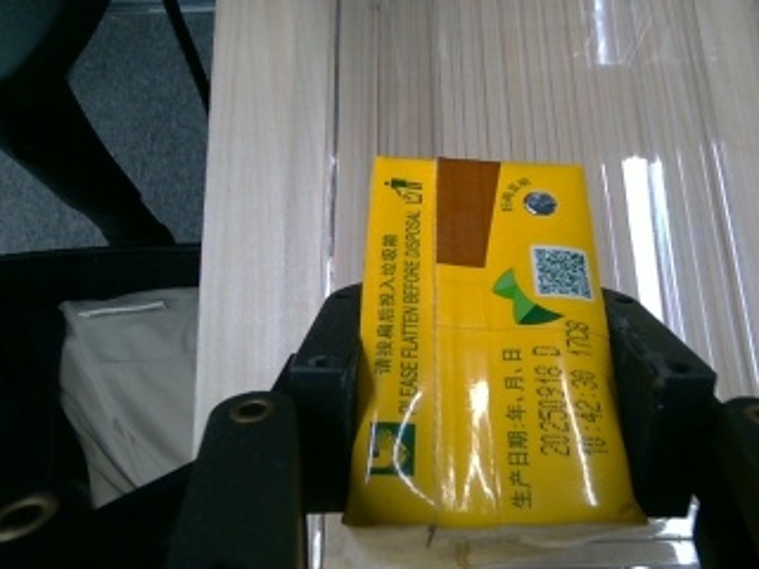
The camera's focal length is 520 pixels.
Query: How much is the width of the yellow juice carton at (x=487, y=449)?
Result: ~0.034 m
